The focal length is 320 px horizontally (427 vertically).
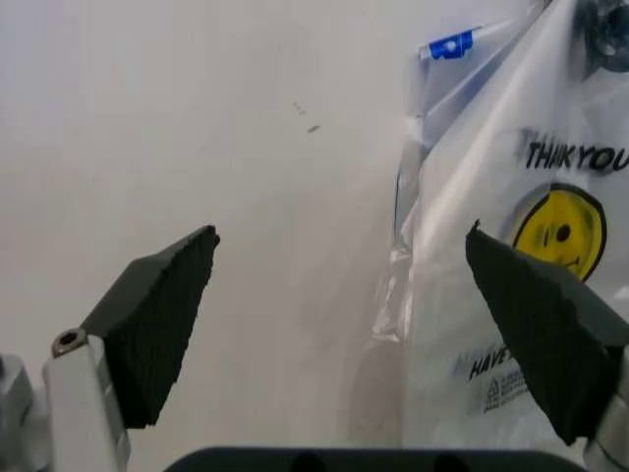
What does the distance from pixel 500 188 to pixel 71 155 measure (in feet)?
1.261

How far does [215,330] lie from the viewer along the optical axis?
34.4 centimetres

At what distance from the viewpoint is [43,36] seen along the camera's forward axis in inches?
10.22

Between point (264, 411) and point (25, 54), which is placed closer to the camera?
point (25, 54)

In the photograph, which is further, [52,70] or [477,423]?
[477,423]

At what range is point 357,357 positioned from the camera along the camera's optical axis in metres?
0.375

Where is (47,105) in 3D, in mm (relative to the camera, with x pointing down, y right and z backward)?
(-85, -229, -272)

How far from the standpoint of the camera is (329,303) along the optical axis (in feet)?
1.157

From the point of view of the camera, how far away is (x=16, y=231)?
29.4cm

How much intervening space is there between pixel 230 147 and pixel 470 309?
0.821 ft

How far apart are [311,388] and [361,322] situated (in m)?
0.087

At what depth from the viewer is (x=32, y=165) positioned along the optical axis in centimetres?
28.2

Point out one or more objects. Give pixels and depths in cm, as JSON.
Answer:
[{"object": "bag", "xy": [462, 187], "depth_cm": 26.4}]

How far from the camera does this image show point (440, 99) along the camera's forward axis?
0.998 ft

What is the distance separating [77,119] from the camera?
278 mm

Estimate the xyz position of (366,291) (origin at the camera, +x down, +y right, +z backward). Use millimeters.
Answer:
(46, 61, -355)

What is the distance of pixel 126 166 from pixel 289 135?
0.153 m
